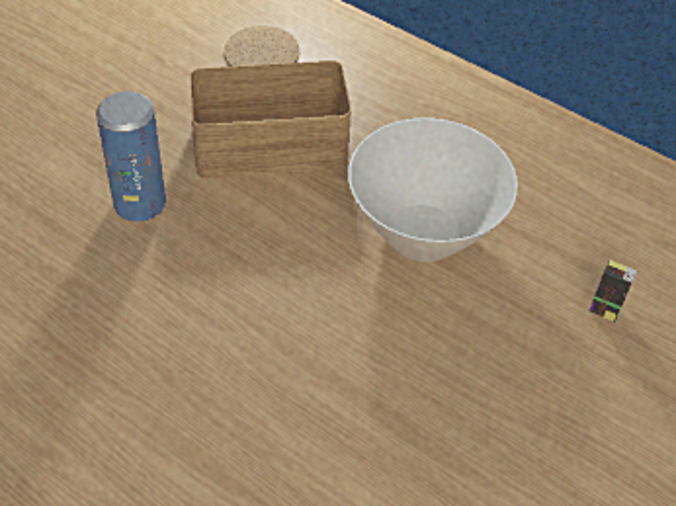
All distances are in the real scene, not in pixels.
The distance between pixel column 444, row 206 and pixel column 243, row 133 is 21cm.
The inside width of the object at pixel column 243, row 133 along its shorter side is 8cm.
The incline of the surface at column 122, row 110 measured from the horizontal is 0 deg.
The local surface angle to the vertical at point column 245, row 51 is 90 deg.
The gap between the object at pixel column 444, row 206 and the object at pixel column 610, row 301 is 10cm.
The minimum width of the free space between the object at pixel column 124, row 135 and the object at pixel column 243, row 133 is 4cm.
